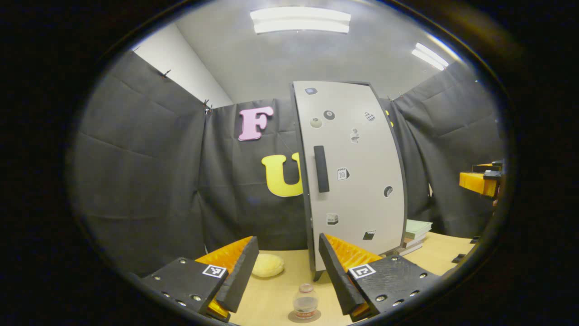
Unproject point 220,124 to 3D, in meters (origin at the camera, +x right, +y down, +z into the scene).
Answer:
(-0.608, -0.420, 1.129)

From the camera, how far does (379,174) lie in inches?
19.41

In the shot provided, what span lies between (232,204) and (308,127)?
785mm

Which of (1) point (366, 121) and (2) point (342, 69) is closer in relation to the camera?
(1) point (366, 121)

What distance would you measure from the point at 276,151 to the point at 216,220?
0.745 metres

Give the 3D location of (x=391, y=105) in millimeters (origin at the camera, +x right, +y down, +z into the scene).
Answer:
(1037, -692, 1067)

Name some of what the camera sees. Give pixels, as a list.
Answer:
- coaster (294, 318)
- table (271, 294)

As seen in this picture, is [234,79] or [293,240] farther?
[234,79]

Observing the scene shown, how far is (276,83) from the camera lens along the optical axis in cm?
218.0

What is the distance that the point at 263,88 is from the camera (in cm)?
230.0

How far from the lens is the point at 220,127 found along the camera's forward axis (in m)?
1.122

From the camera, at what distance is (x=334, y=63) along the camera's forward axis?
163.6 cm

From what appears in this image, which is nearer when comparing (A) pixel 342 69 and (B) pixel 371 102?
(B) pixel 371 102

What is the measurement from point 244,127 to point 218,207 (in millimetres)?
751

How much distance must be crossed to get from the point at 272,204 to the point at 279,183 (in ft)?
0.542

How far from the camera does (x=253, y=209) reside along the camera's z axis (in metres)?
0.932

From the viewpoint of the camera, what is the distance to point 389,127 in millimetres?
517

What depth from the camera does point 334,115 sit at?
569mm
